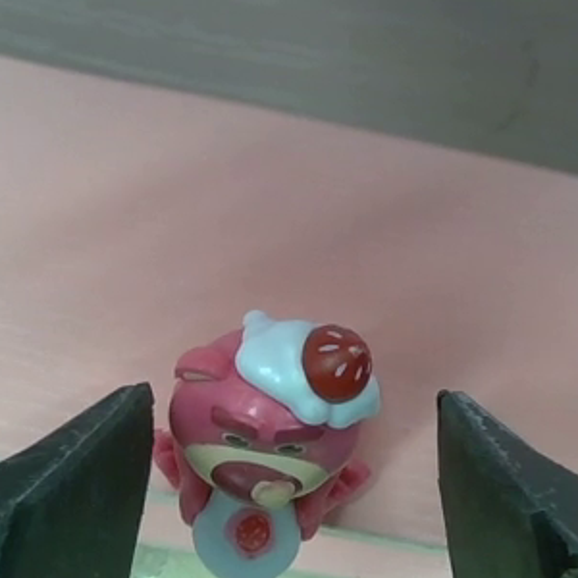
Find the real distance, not the image one, between the red dotted cap at 336,361 and the pink toy at 272,401. Measure in m. Format: JSON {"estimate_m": 0.013}
In this picture, how far from the camera is the pink toy at 272,401 (m)? Format: JSON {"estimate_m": 0.125}
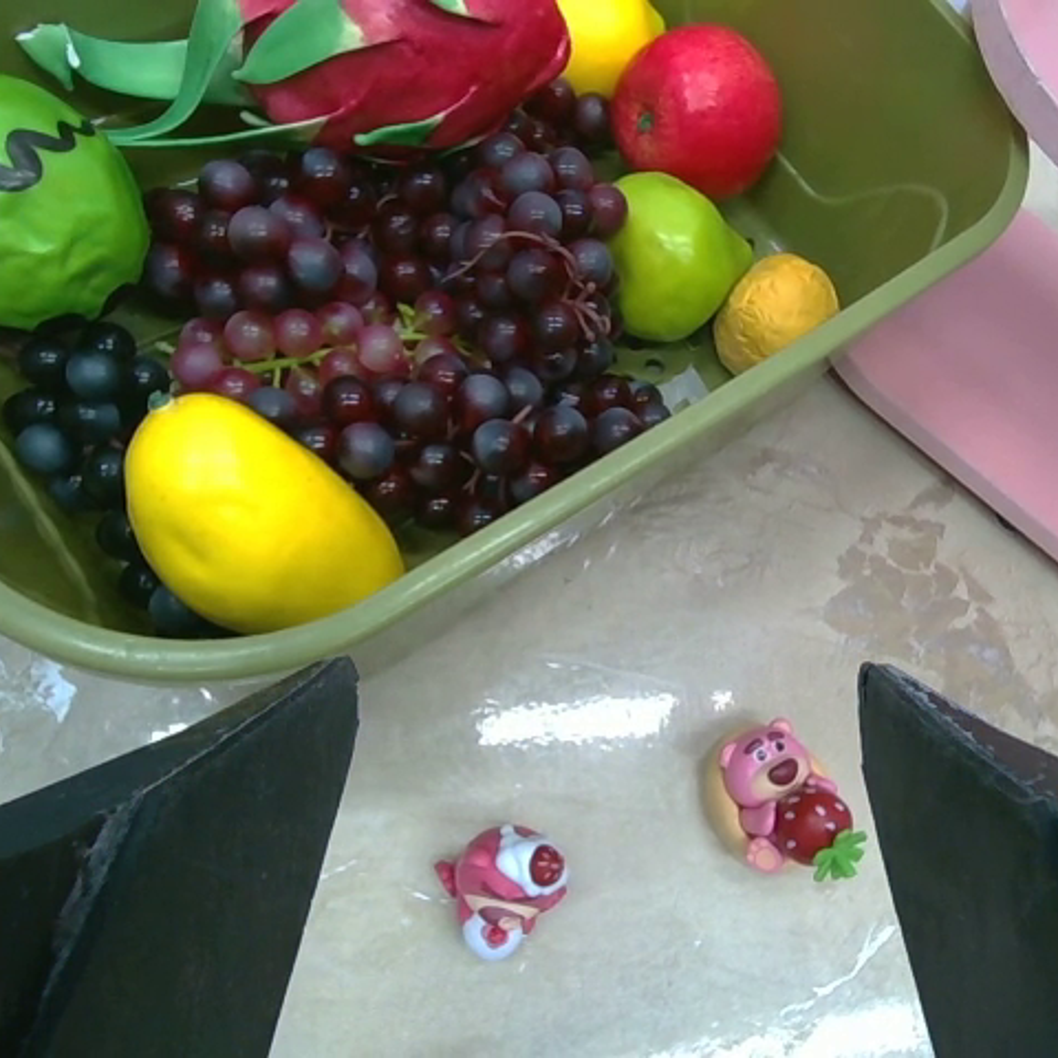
Find the real distance, not the image one, between the pink-white figurine at 508,880 and the dragon fruit at 384,78. Measure in m. Format: JSON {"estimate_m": 0.289}
In this picture, how far from the camera is the red apple (m)? Format: JSON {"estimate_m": 0.378}
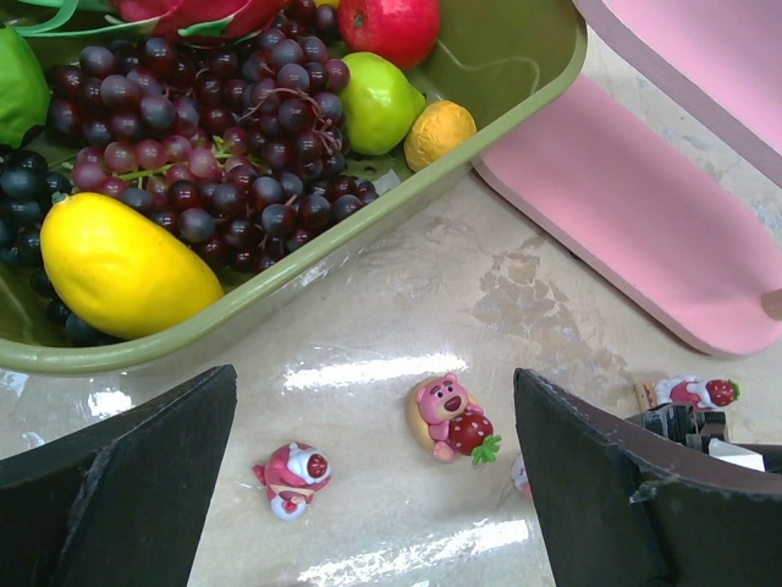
Find the real distance, not the image one, between the strawberry at 471,431 and the pink-white figurine at 297,471. Measure in m. Format: JSON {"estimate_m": 0.116}
In this picture, how far from the camera is the strawberry at 471,431 (m)? Format: JSON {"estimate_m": 0.319}
